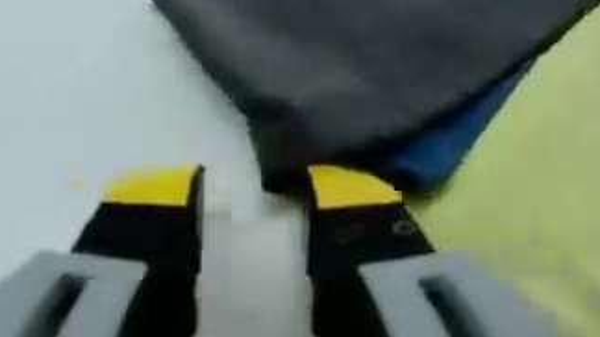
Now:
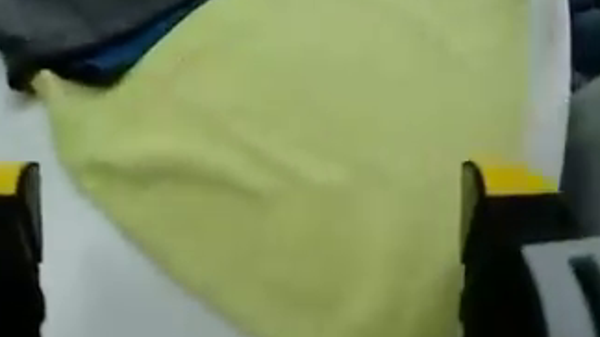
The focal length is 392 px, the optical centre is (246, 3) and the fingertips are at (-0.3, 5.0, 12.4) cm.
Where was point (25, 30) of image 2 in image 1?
[287, 88]
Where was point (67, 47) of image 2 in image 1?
[367, 128]
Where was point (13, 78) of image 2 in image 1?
[279, 172]
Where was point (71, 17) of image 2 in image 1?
[356, 77]
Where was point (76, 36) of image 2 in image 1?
[374, 110]
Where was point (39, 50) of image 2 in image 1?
[325, 132]
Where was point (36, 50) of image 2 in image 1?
[320, 131]
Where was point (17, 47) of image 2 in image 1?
[277, 115]
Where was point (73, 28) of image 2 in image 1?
[365, 96]
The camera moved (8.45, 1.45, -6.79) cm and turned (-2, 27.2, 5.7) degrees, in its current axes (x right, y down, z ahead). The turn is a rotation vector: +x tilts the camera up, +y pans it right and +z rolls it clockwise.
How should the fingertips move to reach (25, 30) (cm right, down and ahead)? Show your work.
In image 1: (287, 88)
Lens distortion: too large to triangulate
Depth by eye: about 21.4 cm
Right of the camera: about -13.7 cm
Down from the camera: about 1.7 cm
Offset = (right, down, depth) - fingertips = (-13.7, 1.7, 21.4) - (-0.3, 5.0, 12.4) = (-13.4, -3.3, 9.0) cm
Between the fingers? no
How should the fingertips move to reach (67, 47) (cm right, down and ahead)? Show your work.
In image 1: (367, 128)
Lens distortion: too large to triangulate
Depth by eye: about 20.6 cm
Right of the camera: about -10.2 cm
Down from the camera: about 2.5 cm
Offset = (right, down, depth) - fingertips = (-10.2, 2.5, 20.6) - (-0.3, 5.0, 12.4) = (-9.9, -2.5, 8.2) cm
Between the fingers? no
